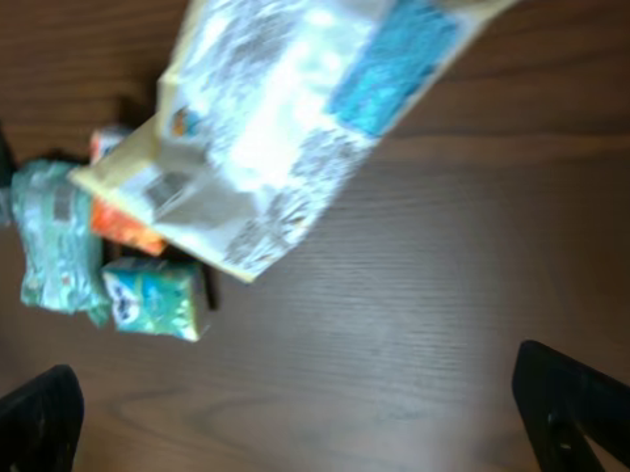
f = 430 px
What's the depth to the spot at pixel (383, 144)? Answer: 9.5 inches
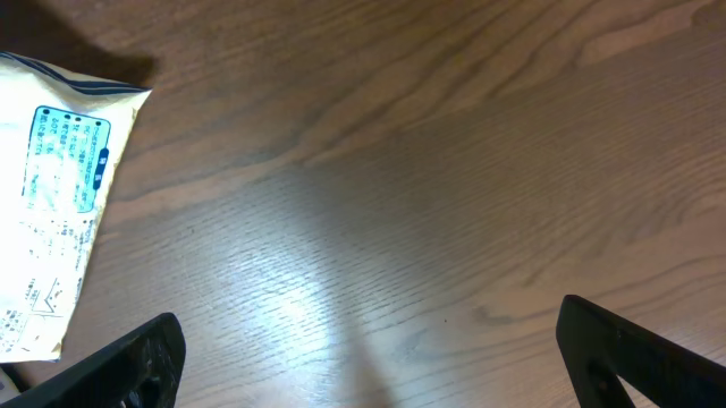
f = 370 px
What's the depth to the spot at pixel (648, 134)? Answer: 12.3 inches
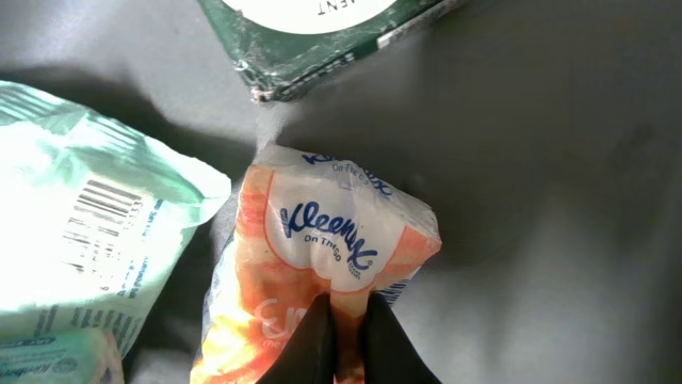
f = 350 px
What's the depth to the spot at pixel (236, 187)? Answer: 4.2 inches
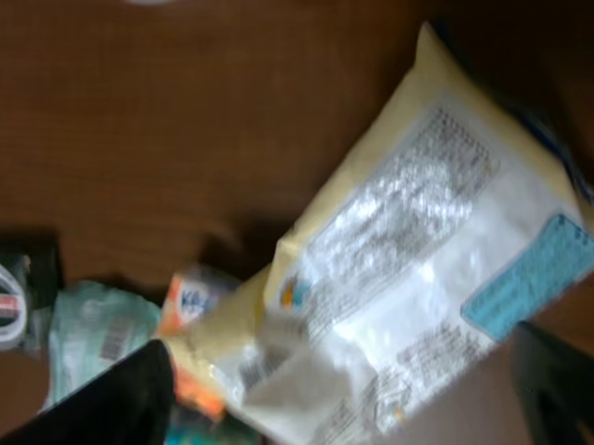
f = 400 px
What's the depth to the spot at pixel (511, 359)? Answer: 8.1 inches
